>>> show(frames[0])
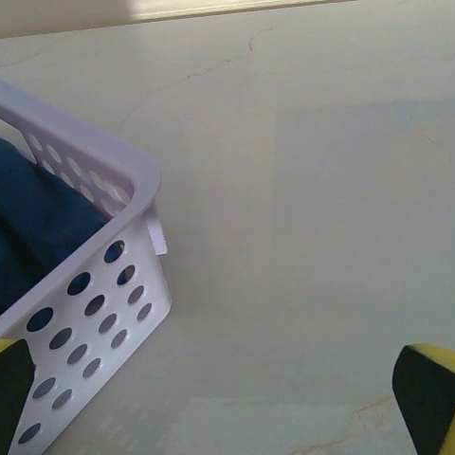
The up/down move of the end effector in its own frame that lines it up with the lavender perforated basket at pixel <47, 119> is 4.5 centimeters up.
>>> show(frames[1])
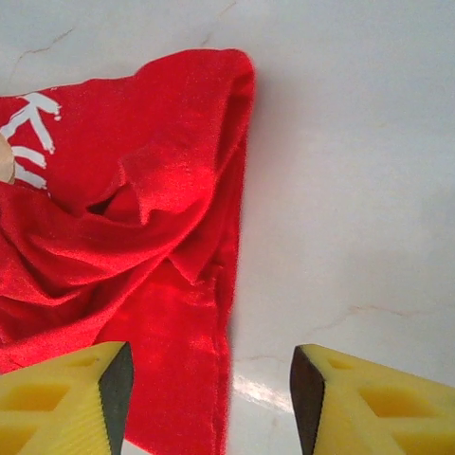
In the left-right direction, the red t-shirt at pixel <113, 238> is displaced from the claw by 5.3 centimeters to the left.
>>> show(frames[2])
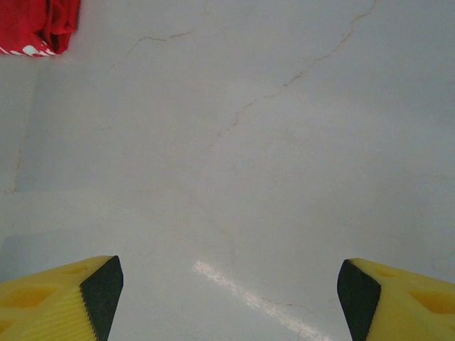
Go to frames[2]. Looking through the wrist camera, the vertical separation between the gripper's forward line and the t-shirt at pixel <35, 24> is 8.0 centimeters up.
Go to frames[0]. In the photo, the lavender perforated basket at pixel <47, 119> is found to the left of the gripper.
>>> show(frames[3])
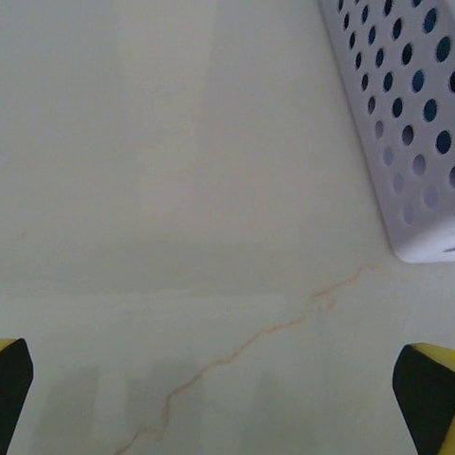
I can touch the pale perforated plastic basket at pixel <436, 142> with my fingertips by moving 8.6 centimeters to the right, 3.8 centimeters up and 7.4 centimeters forward.
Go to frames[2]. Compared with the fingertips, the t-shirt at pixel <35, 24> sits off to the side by 24.0 centimeters to the left.
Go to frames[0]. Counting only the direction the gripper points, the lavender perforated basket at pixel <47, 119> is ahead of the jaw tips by 7.9 centimeters.
